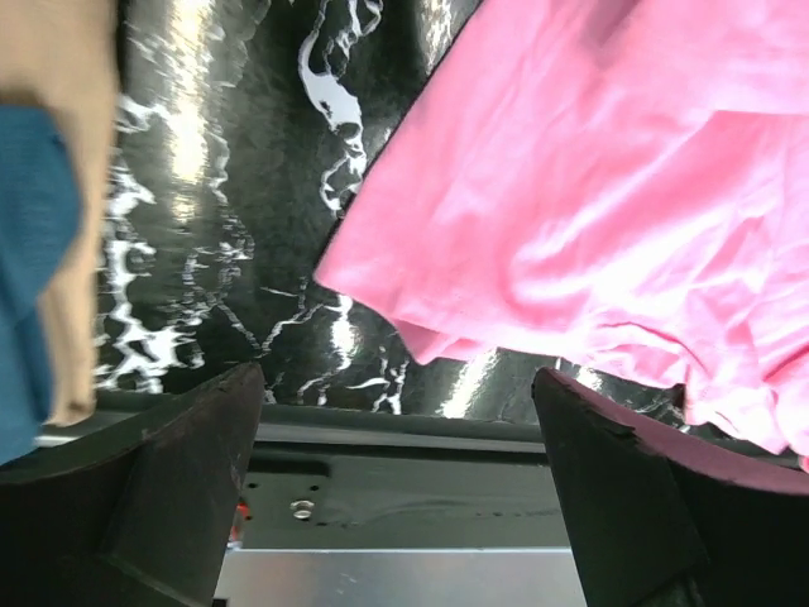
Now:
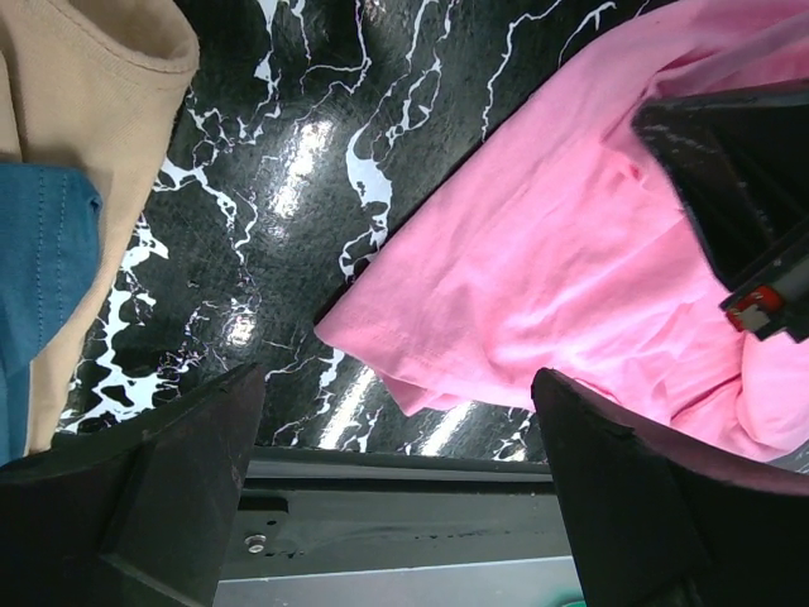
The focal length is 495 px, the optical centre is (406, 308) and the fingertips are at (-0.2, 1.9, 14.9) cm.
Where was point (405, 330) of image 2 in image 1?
[401, 264]
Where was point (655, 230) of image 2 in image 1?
[686, 127]
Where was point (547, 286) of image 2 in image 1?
[562, 207]
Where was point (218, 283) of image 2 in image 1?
[207, 228]
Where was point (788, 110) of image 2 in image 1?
out of view
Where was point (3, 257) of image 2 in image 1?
out of view
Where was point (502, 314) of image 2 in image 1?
[514, 245]
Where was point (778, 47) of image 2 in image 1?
out of view
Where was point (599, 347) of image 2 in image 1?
[648, 280]
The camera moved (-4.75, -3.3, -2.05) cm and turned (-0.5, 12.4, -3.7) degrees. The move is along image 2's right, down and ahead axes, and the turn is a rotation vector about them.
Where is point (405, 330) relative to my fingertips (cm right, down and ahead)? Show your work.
Match in image 1: (401, 264)
Lens distortion: small
With the camera's turn undone = (401, 264) rotated by (0.5, -12.4, 3.7) degrees = (295, 255)
Parallax in x = 295 − 405 = -110 px
Pixels from centre = 295 − 406 = -111 px
Depth = (focal length × move right − pixels from centre × move ahead) / parallax = (495 × (-4.75) − (-111) × (-2.05)) / (-110) = (-2351.25 − 227.55) / (-110) = -2578.8 / (-110) = 23.4 cm
Right of the camera = (x − centre x) × depth / focal length = (405 − 406) × 23.4 / 495 = 0.0 cm
Down from the camera = (y − centre y) × depth / focal length = (330 − 308) × 23.4 / 495 = 1.0 cm
From the fingertips = (right, down, depth) − fingertips = (0.0, 1.0, 23.4) − (-0.2, 1.9, 14.9) = (0.2, -0.9, 8.5) cm
Would closing now pinch that exact spot? no
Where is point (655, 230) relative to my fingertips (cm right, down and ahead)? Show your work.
Match in image 1: (686, 127)
Lens distortion: small
With the camera's turn undone = (686, 127) rotated by (0.5, -12.4, 3.7) degrees = (569, 152)
Parallax in x = 569 − 655 = -86 px
Pixels from centre = 569 − 406 = 163 px
Depth = (focal length × move right − pixels from centre × move ahead) / parallax = (495 × (-4.75) − 163 × (-2.05)) / (-86) = (-2351.25 − (-334.15)) / (-86) = -2017.1 / (-86) = 23.5 cm
Right of the camera ≈ 12.0 cm
Down from the camera ≈ -3.7 cm
From the fingertips = (right, down, depth) − fingertips = (12.0, -3.7, 23.5) − (-0.2, 1.9, 14.9) = (12.2, -5.6, 8.6) cm
Would closing now pinch that exact spot? no
